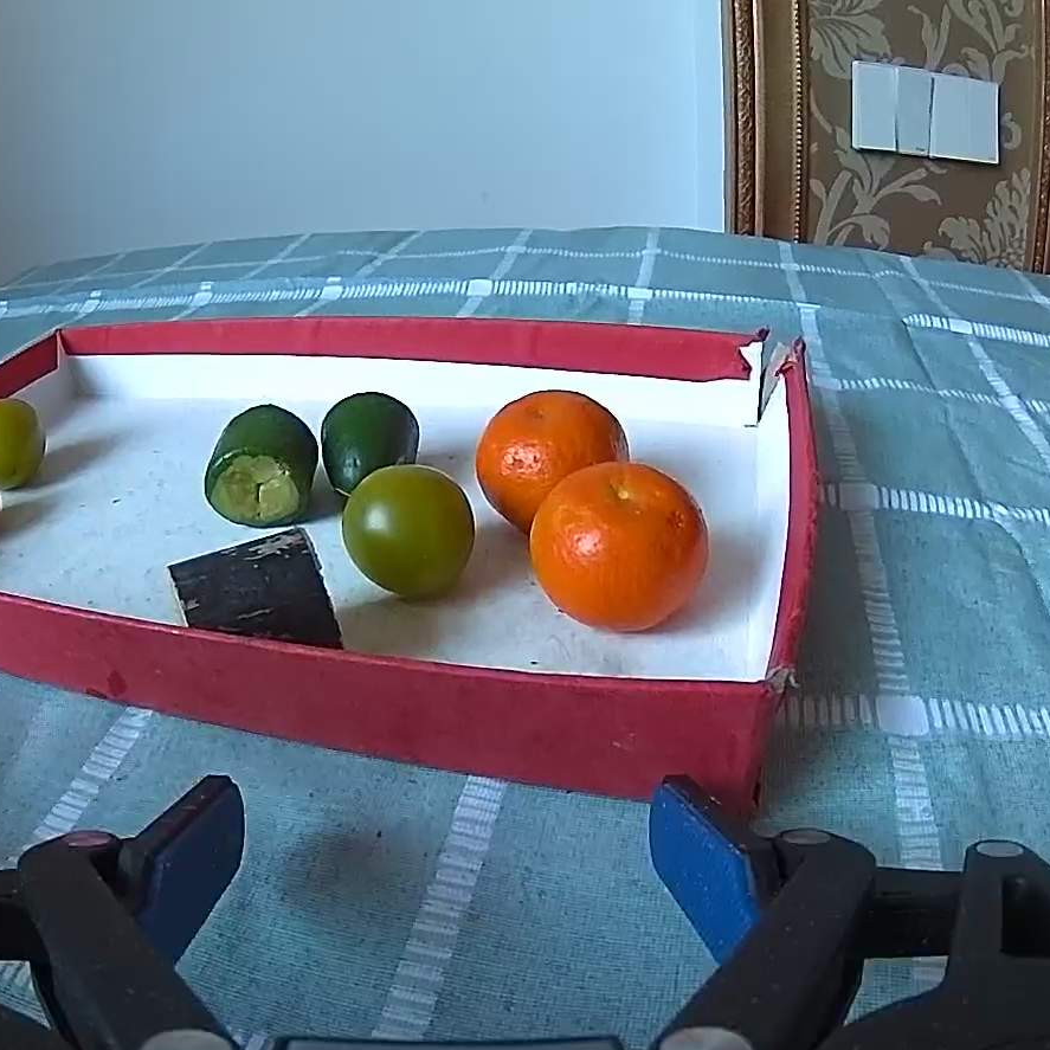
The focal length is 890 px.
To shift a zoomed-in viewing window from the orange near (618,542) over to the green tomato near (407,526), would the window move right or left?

left

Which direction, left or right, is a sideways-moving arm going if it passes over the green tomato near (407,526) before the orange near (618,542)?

right

